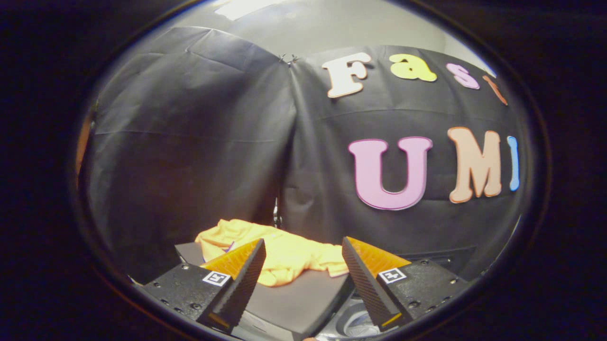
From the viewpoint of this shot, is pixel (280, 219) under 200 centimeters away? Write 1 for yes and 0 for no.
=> 1
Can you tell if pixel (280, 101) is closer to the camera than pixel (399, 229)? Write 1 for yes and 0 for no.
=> 0
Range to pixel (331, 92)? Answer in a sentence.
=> Pixel (331, 92) sits 60.9 centimeters from the camera.
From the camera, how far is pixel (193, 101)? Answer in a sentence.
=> The depth of pixel (193, 101) is 37.7 centimeters.
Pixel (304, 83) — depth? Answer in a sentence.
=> The picture puts pixel (304, 83) at a depth of 69.3 centimeters.
